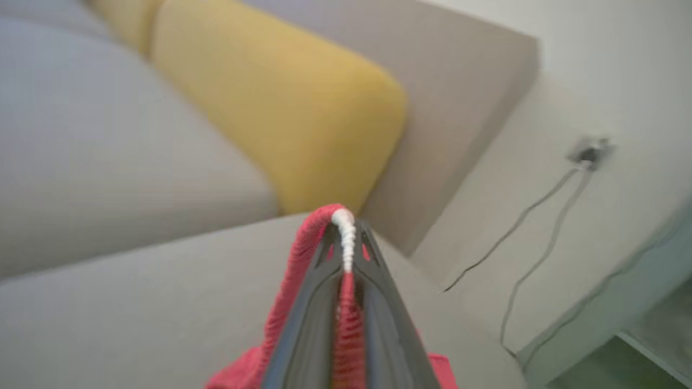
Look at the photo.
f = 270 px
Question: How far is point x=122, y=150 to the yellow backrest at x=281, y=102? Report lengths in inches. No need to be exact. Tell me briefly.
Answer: Somewhere around 13 inches.

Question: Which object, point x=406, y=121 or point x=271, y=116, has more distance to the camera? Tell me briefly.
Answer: I'd go with point x=406, y=121.

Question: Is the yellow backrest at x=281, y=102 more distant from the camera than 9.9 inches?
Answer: yes

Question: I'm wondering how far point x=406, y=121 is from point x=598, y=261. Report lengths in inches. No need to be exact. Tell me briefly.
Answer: It comes to 26 inches.

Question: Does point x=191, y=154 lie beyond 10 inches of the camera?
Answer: yes

